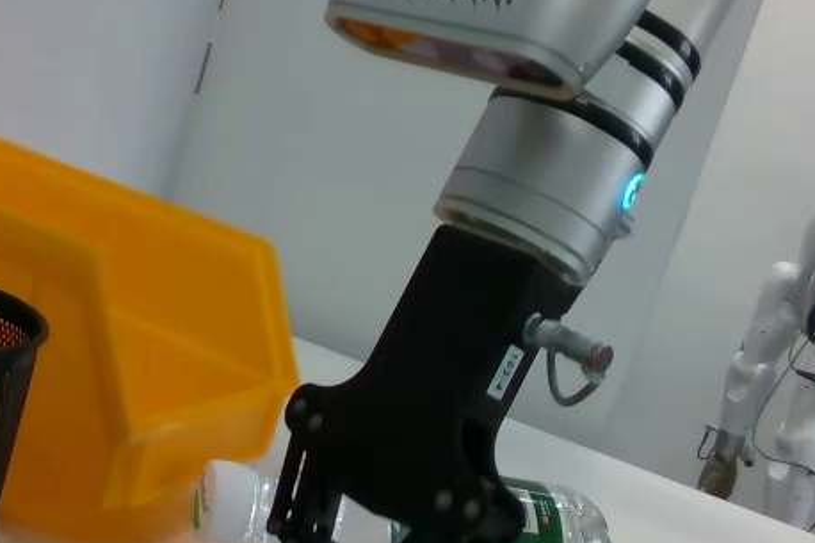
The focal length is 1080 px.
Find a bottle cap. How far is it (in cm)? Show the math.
Position in the image: (228, 486)
Edge pixels: (195, 498), (255, 508)
Apparent size = √((255 − 195)² + (508 − 498)²) = 61 px
True size ≈ 2.4 cm
Depth = focal length × true size / apparent size = 1080 × 2.4 / 61 = 42.5 cm
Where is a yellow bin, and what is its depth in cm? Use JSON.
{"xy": [164, 367], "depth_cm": 53.5}
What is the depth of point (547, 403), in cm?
83.7
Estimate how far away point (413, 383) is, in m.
0.35
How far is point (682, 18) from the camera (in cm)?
35.1
